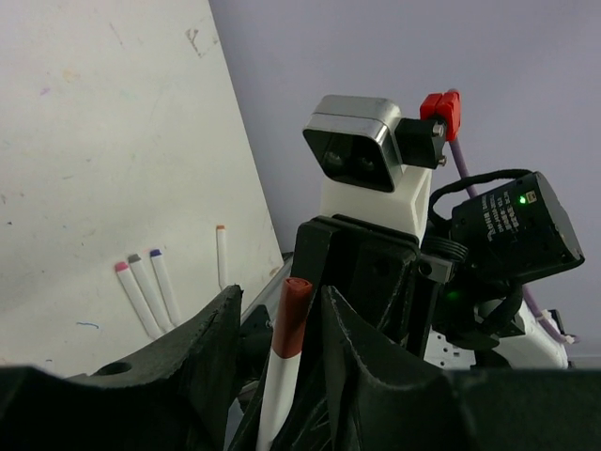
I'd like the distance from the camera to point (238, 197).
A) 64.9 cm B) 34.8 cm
A
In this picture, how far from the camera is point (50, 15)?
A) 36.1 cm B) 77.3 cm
A
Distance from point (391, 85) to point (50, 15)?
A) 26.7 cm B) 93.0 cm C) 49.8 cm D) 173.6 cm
C
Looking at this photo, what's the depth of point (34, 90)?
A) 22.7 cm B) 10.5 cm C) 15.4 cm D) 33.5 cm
D
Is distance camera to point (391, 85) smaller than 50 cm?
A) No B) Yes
A
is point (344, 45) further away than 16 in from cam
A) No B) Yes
B
